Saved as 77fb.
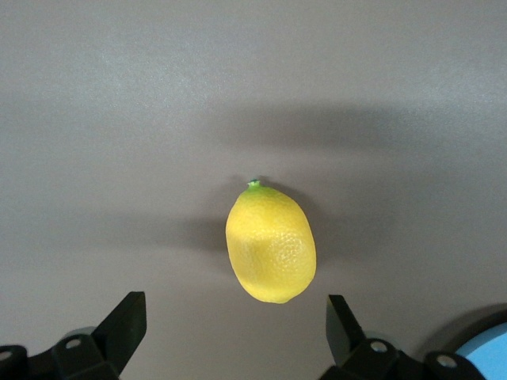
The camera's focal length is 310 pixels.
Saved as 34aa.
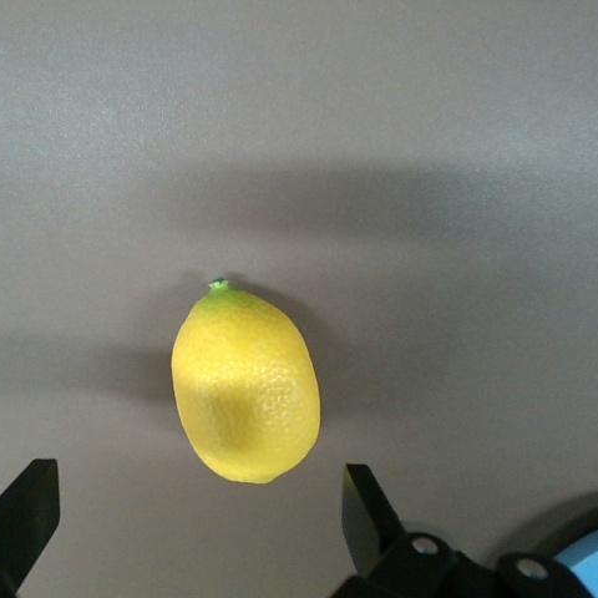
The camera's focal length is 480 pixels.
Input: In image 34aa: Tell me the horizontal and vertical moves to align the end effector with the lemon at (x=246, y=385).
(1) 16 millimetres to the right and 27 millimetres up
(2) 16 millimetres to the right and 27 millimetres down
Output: (1) 16 millimetres to the right and 27 millimetres up
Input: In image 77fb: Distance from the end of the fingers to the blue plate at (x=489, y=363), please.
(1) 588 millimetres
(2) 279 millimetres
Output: (2) 279 millimetres
